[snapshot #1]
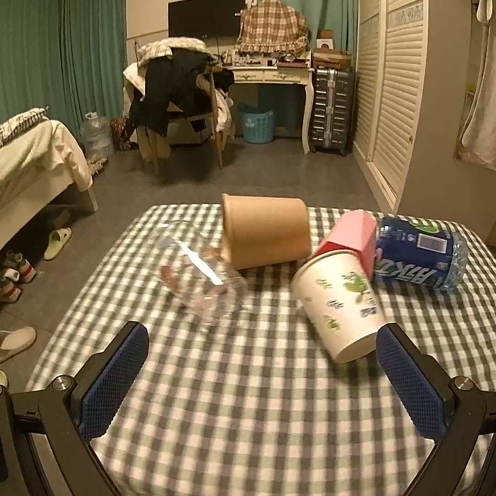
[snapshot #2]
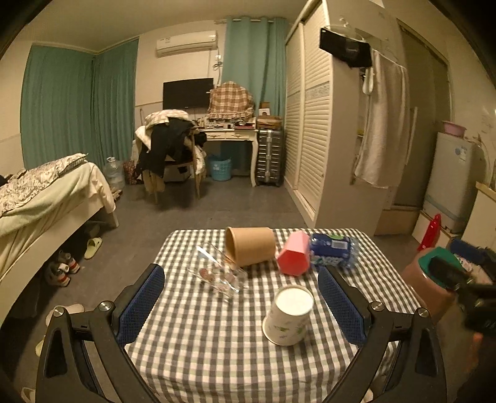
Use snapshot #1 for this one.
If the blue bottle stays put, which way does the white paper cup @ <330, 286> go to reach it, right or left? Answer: right
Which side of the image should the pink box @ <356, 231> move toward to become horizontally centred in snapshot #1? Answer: left
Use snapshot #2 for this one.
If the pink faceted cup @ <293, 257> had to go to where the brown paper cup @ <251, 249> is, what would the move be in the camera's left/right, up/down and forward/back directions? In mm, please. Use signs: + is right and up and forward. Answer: (-83, 17, 5)
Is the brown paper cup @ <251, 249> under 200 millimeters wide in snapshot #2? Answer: yes
